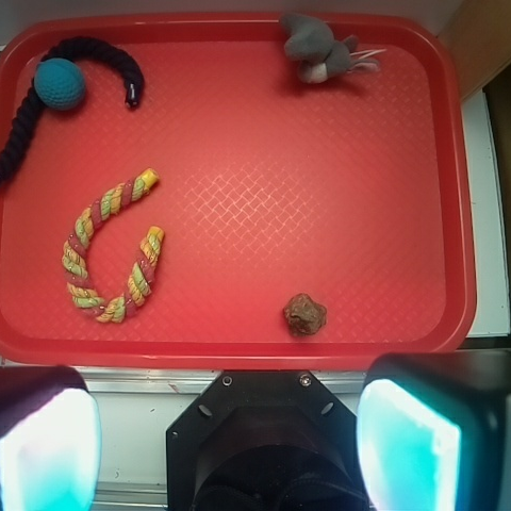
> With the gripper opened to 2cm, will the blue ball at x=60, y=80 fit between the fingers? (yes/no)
No.
